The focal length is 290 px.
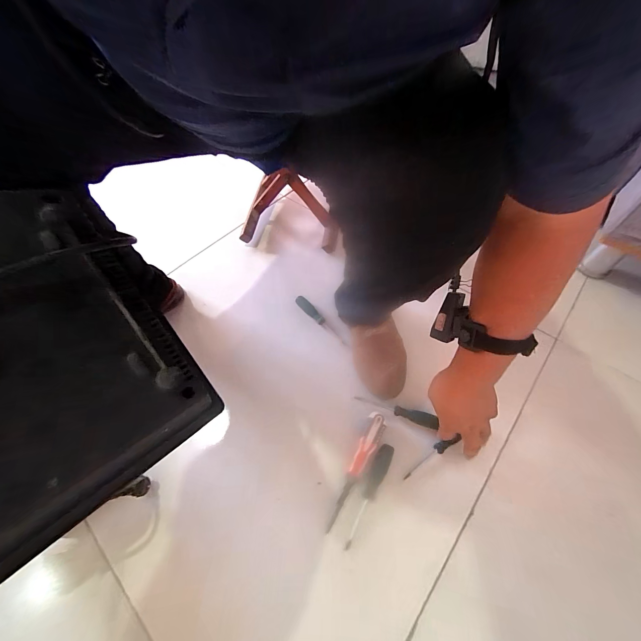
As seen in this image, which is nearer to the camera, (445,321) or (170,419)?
(170,419)

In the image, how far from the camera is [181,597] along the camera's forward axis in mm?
392

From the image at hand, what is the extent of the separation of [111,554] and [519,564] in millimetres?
607

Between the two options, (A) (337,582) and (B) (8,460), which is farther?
(A) (337,582)

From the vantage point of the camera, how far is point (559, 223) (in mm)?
247

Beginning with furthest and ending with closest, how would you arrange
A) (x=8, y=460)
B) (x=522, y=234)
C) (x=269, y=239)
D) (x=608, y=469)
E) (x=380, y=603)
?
(x=269, y=239)
(x=608, y=469)
(x=380, y=603)
(x=522, y=234)
(x=8, y=460)

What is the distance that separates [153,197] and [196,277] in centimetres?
19.6

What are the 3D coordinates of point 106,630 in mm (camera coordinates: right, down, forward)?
(-285, 413, 383)

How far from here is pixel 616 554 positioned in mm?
420

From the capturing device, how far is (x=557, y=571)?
0.42m

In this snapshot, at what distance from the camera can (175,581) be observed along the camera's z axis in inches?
15.72

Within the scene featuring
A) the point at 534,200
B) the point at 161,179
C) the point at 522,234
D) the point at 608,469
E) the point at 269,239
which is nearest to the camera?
the point at 534,200

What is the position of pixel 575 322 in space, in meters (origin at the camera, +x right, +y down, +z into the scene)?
(0.519, 0.004, 0.585)

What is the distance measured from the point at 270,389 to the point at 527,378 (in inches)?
20.03

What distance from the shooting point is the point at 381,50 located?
0.15 meters

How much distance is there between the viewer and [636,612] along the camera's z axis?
385 mm

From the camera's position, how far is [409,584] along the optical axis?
1.291 feet

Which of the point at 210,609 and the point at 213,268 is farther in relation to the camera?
the point at 213,268

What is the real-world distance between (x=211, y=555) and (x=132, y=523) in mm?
135

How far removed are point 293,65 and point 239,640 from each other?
0.61 meters

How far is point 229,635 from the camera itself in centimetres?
37.8

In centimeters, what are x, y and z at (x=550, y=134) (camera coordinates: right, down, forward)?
(14.3, -11.6, 17.9)

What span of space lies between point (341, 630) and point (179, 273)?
0.69m
